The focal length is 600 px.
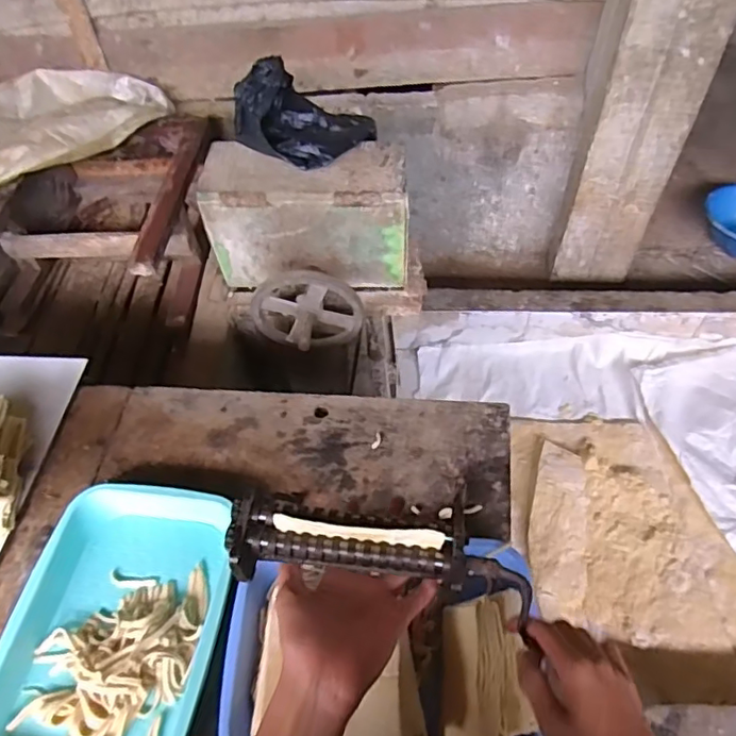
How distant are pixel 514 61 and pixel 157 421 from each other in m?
1.39

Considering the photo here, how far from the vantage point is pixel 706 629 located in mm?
1328

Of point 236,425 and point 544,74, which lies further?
point 544,74

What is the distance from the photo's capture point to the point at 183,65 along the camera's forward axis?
163.6cm

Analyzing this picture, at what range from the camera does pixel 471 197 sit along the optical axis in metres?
1.89

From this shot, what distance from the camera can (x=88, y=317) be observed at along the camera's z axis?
1.46m

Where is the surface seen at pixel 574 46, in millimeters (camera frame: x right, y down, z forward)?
(554, -859, 1584)

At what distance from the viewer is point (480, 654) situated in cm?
56.7

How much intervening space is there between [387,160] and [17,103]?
1190mm

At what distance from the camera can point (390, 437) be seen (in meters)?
0.78

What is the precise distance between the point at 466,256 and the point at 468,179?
32.4 cm

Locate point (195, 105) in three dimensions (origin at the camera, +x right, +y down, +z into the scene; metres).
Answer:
(-0.482, -0.734, 1.697)

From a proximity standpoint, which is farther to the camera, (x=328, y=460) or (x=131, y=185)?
(x=131, y=185)

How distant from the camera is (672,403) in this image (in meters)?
1.65

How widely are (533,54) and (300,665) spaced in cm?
167.0

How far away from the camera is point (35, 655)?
0.65 metres

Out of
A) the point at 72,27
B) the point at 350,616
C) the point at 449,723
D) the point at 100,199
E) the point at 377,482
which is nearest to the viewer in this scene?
the point at 350,616

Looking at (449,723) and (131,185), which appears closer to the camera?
(449,723)

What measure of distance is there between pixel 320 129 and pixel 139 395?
0.55 metres

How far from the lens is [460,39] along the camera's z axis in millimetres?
1584

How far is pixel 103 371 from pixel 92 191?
585 mm

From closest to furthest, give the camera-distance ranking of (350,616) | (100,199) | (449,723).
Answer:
(350,616) < (449,723) < (100,199)

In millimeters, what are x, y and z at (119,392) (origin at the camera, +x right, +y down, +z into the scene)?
(-352, 36, 861)
